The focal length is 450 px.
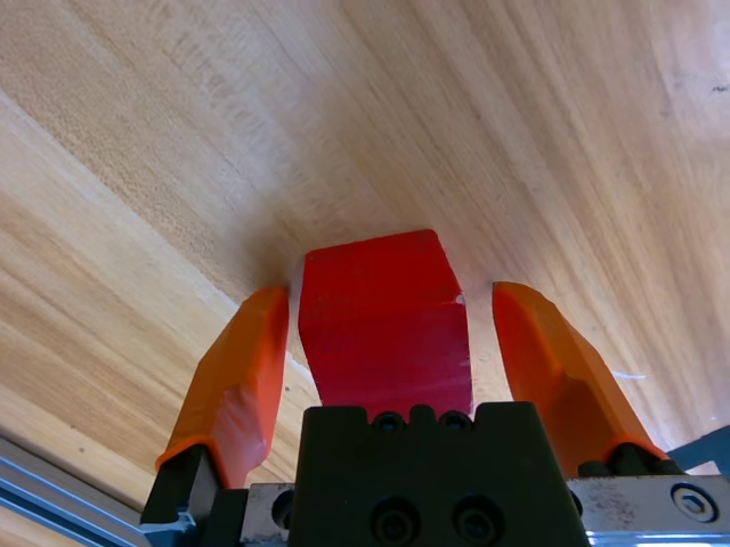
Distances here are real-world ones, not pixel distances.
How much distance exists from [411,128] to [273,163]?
39 millimetres

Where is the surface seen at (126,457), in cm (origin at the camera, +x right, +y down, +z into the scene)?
(-9.9, 7.6, 18.6)

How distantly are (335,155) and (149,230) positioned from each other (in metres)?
0.060

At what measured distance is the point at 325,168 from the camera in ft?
0.415

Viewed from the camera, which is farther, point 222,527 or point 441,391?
point 441,391

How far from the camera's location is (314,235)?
13.7 centimetres

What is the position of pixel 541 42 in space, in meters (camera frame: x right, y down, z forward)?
(0.045, -0.059, 0.112)

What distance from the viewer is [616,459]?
85mm

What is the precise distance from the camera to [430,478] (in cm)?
6.7

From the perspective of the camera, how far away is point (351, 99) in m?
0.117

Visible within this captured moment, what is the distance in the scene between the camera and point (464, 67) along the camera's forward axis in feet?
0.376

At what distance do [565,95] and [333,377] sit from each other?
3.79 inches

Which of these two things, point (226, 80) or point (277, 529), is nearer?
point (277, 529)

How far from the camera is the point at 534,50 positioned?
113 mm

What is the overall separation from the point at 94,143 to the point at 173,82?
0.029m

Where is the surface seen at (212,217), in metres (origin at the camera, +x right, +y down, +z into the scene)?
(-0.045, -0.018, 0.132)

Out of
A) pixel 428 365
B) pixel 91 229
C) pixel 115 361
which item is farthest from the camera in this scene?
pixel 115 361

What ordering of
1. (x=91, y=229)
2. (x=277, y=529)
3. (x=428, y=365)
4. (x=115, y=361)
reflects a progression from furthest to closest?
(x=115, y=361) > (x=91, y=229) > (x=428, y=365) > (x=277, y=529)

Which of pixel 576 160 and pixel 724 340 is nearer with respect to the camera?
pixel 576 160

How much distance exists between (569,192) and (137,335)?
148mm

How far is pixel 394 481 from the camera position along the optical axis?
67 millimetres

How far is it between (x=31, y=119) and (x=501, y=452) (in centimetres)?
13.6

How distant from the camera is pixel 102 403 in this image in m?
0.169
